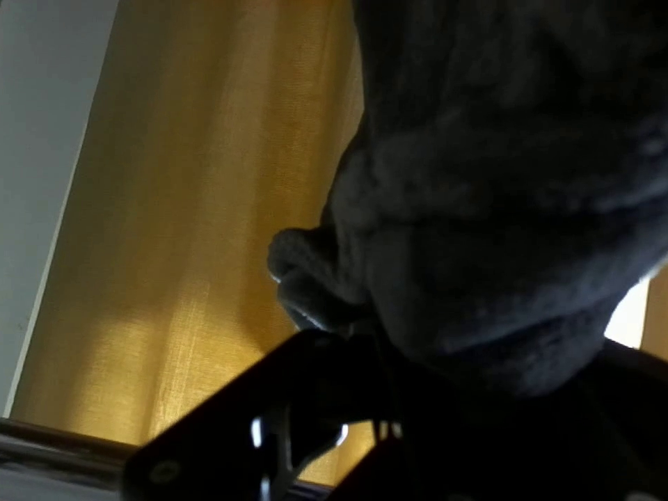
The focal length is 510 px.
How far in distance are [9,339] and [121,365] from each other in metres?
0.323

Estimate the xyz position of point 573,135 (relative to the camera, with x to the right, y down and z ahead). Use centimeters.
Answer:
(3.4, -1.6, 7.3)

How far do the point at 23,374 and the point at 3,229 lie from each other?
36.9 cm

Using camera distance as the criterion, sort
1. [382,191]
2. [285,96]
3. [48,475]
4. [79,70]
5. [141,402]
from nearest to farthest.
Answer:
[382,191] < [48,475] < [141,402] < [285,96] < [79,70]

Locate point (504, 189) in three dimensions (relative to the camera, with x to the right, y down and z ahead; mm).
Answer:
(26, -9, 78)

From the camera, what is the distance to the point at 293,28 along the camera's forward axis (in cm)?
107.1

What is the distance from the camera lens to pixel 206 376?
93.0cm

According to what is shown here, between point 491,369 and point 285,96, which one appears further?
point 285,96

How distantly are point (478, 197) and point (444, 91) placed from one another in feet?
0.067

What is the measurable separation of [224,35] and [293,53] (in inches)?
5.92

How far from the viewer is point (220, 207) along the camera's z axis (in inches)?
38.77

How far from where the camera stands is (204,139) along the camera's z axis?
1012mm

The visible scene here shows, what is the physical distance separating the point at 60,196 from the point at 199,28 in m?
0.482

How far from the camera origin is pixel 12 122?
1187 millimetres

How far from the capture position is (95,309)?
3.141 ft

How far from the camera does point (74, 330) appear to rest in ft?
3.126

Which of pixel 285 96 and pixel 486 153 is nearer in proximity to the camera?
pixel 486 153

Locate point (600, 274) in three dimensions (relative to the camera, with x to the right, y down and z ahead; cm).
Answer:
(3.9, 0.4, 7.6)

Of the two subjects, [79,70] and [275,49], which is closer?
[275,49]

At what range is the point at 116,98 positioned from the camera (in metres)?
1.031

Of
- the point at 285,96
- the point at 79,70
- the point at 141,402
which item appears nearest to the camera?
the point at 141,402

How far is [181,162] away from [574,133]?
1001mm

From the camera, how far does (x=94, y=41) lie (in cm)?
121.5
